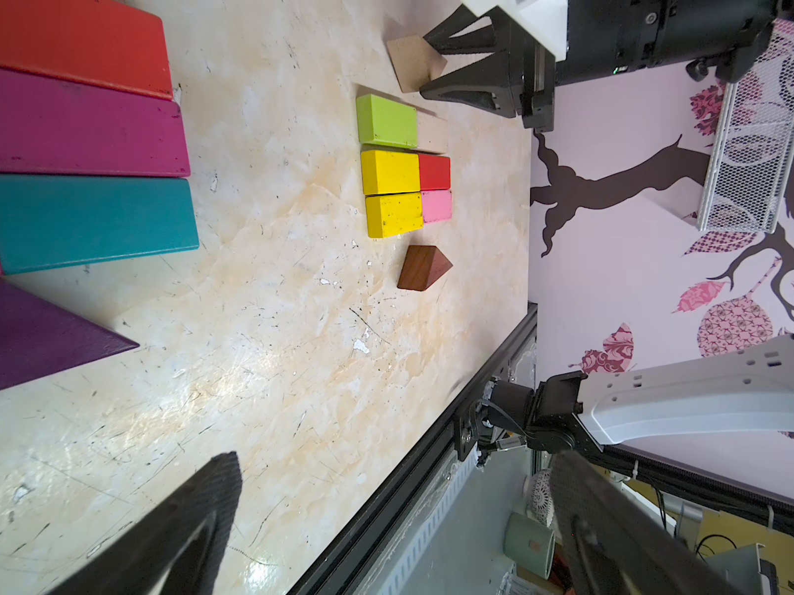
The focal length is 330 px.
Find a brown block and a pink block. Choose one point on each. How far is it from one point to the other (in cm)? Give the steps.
Brown block: at (426, 265), depth ≈ 29.7 cm
Pink block: at (45, 125), depth ≈ 10.8 cm
Difference across the image ≈ 14.7 cm
Depth difference = 29.7 - 10.8 = 18.9 cm
Straight-line distance = √(difference across the image² + depth difference²) = √(14.7² + 18.9²) = 23.9 cm
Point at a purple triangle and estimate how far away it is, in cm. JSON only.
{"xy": [12, 337], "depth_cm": 9.7}
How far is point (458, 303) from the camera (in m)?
0.42
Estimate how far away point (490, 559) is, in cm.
61.7
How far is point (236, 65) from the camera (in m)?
0.17
